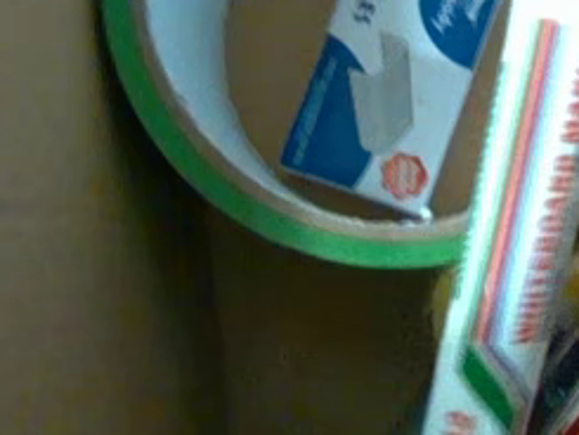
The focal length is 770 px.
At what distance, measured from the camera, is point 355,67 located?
15.1cm

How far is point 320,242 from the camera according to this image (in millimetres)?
117

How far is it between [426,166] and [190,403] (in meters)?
0.062

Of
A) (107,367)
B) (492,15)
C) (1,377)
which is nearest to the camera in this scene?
(1,377)

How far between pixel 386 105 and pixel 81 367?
75mm

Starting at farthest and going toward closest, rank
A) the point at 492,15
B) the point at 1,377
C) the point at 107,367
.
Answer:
the point at 492,15
the point at 107,367
the point at 1,377

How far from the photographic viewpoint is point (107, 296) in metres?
0.117

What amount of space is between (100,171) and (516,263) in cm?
6.2

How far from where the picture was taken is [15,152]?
3.77 inches

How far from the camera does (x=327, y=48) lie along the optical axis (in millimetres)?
153

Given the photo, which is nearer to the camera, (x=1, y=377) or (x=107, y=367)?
(x=1, y=377)

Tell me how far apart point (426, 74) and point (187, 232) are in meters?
0.056

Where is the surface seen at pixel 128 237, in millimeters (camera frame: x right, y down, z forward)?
(-24, 3, 127)

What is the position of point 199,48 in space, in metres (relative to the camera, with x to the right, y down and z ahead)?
(-0.015, -0.031, 0.146)

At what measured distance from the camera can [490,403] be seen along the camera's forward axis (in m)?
0.100

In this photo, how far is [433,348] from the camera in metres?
0.161

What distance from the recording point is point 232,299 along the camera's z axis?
0.167 m

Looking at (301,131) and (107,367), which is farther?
(301,131)

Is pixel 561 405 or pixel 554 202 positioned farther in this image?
pixel 561 405

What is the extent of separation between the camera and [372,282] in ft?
0.535

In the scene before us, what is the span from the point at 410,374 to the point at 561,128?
8.3 cm

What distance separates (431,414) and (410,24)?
79 mm

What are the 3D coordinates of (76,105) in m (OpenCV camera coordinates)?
(-0.028, -0.016, 0.114)
